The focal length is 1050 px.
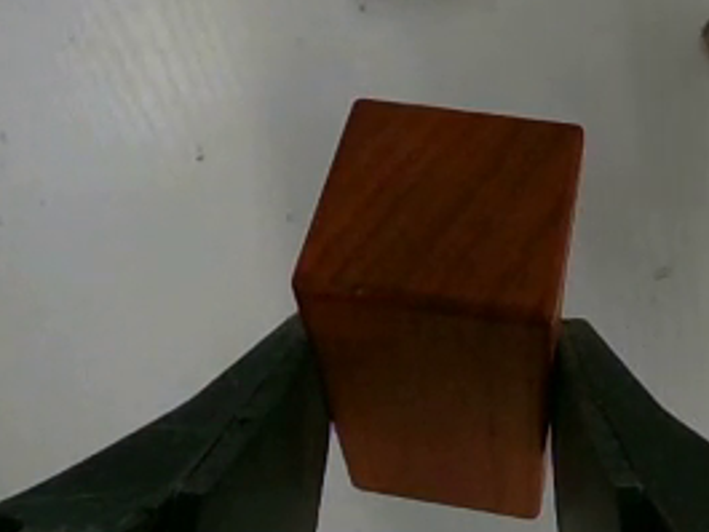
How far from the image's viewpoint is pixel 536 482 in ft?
0.48

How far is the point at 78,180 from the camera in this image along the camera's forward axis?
0.24 m

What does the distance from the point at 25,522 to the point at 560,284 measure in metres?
0.06

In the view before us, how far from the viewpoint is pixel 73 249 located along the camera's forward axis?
0.25m

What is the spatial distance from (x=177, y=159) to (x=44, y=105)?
0.03m

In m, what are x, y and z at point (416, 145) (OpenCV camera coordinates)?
(0.008, -0.015, 0.128)

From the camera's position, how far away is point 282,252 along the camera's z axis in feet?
0.81

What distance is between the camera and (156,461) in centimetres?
9.4

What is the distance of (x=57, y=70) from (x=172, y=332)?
0.07 metres

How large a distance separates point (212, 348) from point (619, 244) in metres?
0.10

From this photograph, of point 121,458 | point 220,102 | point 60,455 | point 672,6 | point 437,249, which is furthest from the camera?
point 60,455

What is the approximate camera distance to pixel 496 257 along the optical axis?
4.68 inches

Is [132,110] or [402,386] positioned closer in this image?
[402,386]

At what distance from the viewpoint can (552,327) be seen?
0.12 meters

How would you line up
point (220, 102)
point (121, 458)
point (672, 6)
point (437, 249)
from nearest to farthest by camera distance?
1. point (121, 458)
2. point (437, 249)
3. point (672, 6)
4. point (220, 102)

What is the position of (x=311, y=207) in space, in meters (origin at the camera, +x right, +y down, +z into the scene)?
(-0.009, -0.013, 0.239)

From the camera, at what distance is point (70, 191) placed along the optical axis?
9.64 inches

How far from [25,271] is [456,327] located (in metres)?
0.17

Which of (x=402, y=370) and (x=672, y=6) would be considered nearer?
(x=402, y=370)

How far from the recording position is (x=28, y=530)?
0.08 metres

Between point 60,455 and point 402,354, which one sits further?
point 60,455

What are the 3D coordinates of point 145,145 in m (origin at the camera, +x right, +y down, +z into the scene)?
(-0.045, -0.027, 0.236)
